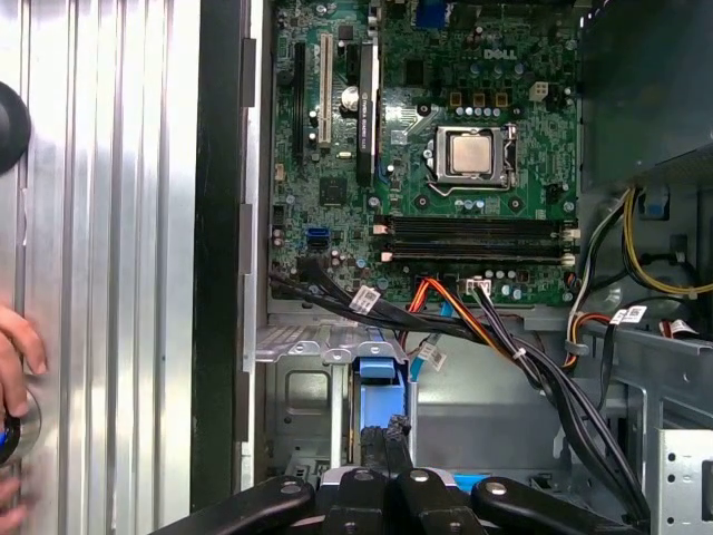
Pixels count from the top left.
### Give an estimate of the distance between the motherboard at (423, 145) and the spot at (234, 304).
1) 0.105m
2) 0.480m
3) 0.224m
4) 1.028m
3

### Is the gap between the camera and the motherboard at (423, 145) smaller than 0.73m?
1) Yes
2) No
1

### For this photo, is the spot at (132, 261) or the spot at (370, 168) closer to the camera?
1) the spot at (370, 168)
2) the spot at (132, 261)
1

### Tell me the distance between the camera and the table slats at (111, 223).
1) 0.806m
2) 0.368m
2

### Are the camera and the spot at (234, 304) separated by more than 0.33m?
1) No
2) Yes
1

